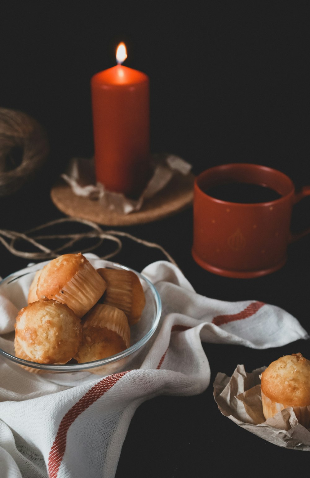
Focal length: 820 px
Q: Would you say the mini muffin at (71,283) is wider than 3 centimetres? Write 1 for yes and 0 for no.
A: 1
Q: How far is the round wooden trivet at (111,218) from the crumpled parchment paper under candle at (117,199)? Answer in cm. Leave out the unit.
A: 2.6
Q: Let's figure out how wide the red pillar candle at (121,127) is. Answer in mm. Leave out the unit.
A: 53
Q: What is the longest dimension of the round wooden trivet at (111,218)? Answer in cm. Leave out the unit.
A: 13.3
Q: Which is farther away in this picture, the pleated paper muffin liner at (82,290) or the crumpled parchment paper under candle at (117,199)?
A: crumpled parchment paper under candle
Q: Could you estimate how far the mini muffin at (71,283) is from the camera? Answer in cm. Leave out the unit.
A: 58.6
